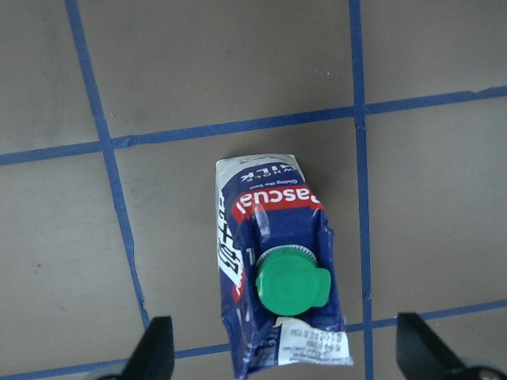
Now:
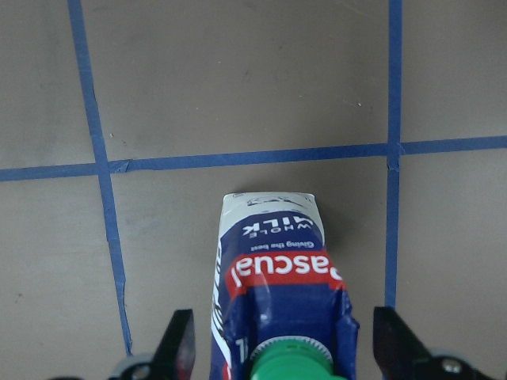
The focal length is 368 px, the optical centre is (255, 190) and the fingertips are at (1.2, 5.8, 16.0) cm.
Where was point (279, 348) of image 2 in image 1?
[277, 253]
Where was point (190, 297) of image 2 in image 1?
[193, 253]
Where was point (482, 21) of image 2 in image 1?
out of view
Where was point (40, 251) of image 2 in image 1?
[54, 224]
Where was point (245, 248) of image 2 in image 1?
[244, 189]
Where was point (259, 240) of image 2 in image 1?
[255, 182]
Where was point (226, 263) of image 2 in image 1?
[231, 202]
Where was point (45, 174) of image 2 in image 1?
[54, 154]
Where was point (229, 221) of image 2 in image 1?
[226, 177]
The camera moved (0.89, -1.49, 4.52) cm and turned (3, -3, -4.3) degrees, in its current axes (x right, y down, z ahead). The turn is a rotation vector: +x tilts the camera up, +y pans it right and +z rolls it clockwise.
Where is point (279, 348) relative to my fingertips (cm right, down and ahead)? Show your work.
Match in image 1: (277, 253)
Lens distortion: small
Without the rotation = (277, 253) rotated by (-3, 3, 4.3) degrees = (291, 276)
Shift in y = 276 - 348 = -72 px
Pixels from centre = 276 - 190 = 86 px
Depth = (focal length * move down - pixels from centre * move ahead) / shift = (368 * (-1.49) - 86 * 4.52) / (-72) = (-548.32 - 388.72) / (-72) = -937.04 / (-72) = 13.0 cm
Right of the camera = (x - centre x) * depth / focal length = (279 - 255) * 13.0 / 368 = 0.8 cm
Down from the camera = (y - centre y) * depth / focal length = (348 - 190) * 13.0 / 368 = 5.6 cm
Offset = (right, down, depth) - fingertips = (0.8, 5.6, 13.0) - (1.2, 5.8, 16.0) = (-0.4, -0.2, -3.0) cm
Between the fingers? maybe
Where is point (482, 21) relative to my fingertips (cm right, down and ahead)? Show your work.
Match in image 1: out of view, so can't triangulate
Estimated depth: about 27.0 cm
Right of the camera = (x - centre x) * depth / focal length = (482 - 255) * 27.0 / 368 = 16.7 cm
Down from the camera = (y - centre y) * depth / focal length = (21 - 190) * 27.0 / 368 = -12.4 cm
Offset = (right, down, depth) - fingertips = (16.7, -12.4, 27.0) - (1.2, 5.8, 16.0) = (15.5, -18.2, 11.0) cm
Between the fingers? no
